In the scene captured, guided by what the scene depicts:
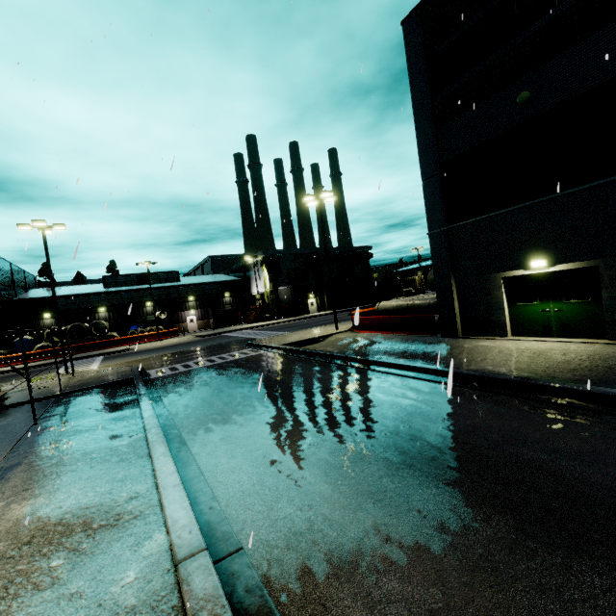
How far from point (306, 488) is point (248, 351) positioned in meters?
15.8

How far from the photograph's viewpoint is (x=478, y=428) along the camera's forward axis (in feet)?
19.4

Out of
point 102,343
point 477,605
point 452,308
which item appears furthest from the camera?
point 102,343

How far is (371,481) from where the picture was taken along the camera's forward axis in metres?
4.75

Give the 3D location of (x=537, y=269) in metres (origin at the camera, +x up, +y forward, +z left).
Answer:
(1.45, 11.45, -8.53)

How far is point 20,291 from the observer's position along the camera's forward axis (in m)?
52.9

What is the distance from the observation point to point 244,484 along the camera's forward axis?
5.14 meters

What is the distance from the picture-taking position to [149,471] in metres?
6.33

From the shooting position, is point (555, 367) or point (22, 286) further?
point (22, 286)

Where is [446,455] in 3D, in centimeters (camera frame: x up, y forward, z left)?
(-248, 516, -231)

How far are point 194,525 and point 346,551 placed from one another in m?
1.91

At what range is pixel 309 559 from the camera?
3.49 m

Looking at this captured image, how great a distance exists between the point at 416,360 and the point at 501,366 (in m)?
3.10

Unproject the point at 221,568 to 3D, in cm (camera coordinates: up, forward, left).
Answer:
(-292, 346, 97)

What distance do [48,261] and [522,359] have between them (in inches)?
1050

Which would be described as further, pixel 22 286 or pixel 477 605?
pixel 22 286

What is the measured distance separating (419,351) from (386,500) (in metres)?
10.1

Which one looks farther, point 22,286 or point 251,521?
point 22,286

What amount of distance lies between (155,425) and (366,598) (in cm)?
650

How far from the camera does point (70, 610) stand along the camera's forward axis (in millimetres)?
3420

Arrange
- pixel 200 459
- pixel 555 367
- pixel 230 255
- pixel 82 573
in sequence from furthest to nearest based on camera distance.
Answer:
pixel 230 255, pixel 555 367, pixel 200 459, pixel 82 573

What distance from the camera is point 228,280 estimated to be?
52969mm

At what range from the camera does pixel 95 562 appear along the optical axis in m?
4.16
